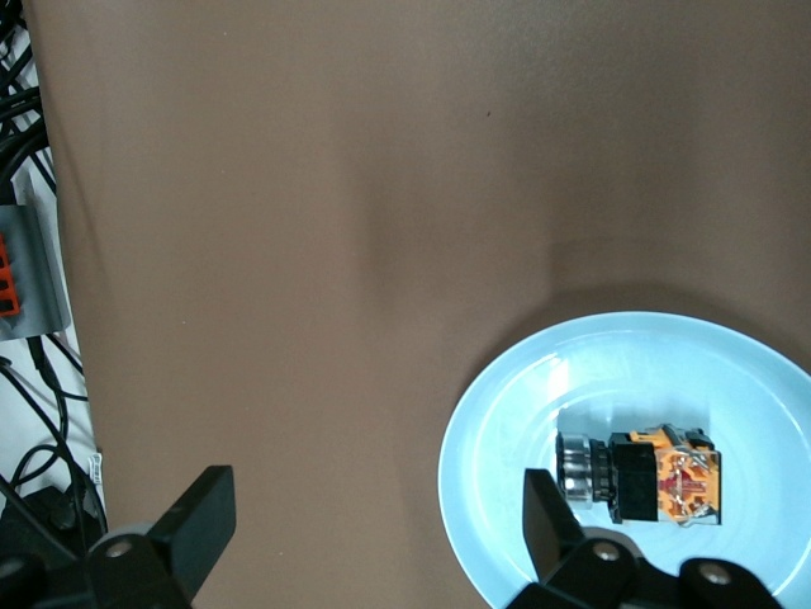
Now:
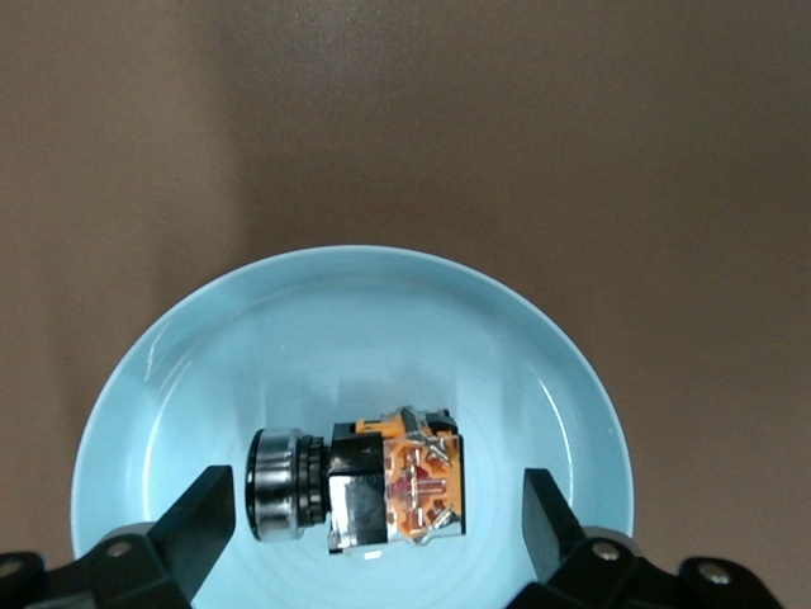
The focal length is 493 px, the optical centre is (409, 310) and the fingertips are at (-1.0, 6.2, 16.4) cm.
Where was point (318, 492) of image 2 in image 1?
[607, 480]
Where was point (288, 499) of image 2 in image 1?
[586, 482]
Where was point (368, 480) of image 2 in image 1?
[643, 475]
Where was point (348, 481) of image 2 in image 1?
[627, 475]
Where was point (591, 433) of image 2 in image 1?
out of view
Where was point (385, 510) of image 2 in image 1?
[657, 498]
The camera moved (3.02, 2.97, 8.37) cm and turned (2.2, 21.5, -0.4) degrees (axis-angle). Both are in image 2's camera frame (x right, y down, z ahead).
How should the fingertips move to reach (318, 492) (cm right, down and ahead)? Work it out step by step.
Match in image 1: (607, 480)
Lens distortion: small
With the camera's turn undone = (607, 480) rotated by (-2.2, -21.5, 0.4) degrees = (412, 489)
Disparity in x = 412 - 318 = 94 px
Pixels from centre = 412 - 409 = 3 px
Depth = (focal length · move right - pixels from centre · move ahead) / disparity = (493 · 3.02 - 3 · 8.37) / 94 = (1488.86 - 25.11) / 94 = 1463.75 / 94 = 15.6 cm
Right of the camera = (x - centre x) · depth / focal length = (318 - 409) · 15.6 / 493 = -2.9 cm
Down from the camera = (y - centre y) · depth / focal length = (492 - 310) · 15.6 / 493 = 5.8 cm
Offset = (right, down, depth) - fingertips = (-2.9, 5.8, 15.6) - (-1.0, 6.2, 16.4) = (-1.9, -0.4, -0.8) cm
Between the fingers? yes
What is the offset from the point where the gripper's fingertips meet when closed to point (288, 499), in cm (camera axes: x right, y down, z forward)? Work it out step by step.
Match in image 1: (586, 482)
Lens distortion: small
With the camera's turn undone = (586, 482) rotated by (-2.2, -21.5, 0.4) degrees = (394, 493)
Disparity in x = 394 - 288 = 106 px
Pixels from centre = 394 - 409 = -15 px
Depth = (focal length · move right - pixels from centre · move ahead) / disparity = (493 · 3.02 - (-15) · 8.37) / 106 = (1488.86 - (-125.55)) / 106 = 1614.41 / 106 = 15.2 cm
Right of the camera = (x - centre x) · depth / focal length = (288 - 409) · 15.2 / 493 = -3.7 cm
Down from the camera = (y - centre y) · depth / focal length = (499 - 310) · 15.2 / 493 = 5.8 cm
Offset = (right, down, depth) - fingertips = (-3.7, 5.8, 15.2) - (-1.0, 6.2, 16.4) = (-2.7, -0.4, -1.2) cm
Between the fingers? maybe
